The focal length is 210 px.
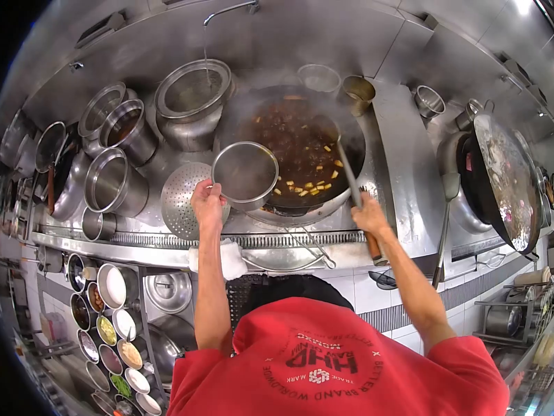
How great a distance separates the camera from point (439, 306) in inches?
11.19

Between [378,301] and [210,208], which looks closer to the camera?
[210,208]

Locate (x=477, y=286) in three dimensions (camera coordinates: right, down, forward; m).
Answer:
(1.971, 0.831, 1.310)

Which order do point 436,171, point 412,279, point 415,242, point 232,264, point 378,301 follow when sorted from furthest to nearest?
1. point 378,301
2. point 436,171
3. point 415,242
4. point 232,264
5. point 412,279

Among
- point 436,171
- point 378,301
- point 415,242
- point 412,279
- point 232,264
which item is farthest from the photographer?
point 378,301

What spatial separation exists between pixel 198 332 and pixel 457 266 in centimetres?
94.8

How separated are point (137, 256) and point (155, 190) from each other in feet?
0.952

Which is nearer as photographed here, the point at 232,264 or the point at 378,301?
the point at 232,264

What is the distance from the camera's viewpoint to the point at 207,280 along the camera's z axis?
38.4 centimetres

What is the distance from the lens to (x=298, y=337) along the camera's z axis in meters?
0.274

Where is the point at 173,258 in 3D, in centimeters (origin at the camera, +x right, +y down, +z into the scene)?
(-34.1, 16.4, 62.4)

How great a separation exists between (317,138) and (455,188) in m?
0.640

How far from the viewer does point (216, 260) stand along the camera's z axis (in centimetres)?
41.2

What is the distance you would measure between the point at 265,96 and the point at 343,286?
4.144ft

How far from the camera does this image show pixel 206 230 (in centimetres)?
40.2

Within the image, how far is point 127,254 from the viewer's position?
62.9 centimetres

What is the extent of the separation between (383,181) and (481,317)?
6.939 feet

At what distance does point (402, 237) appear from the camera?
68.1 cm

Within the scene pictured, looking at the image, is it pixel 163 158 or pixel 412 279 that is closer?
pixel 412 279

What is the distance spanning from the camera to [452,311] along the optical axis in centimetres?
127.0

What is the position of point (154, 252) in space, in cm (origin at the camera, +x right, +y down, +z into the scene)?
(-43.0, 15.4, 64.2)

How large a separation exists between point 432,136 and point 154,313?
1.979 meters

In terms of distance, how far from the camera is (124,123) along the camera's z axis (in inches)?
26.89
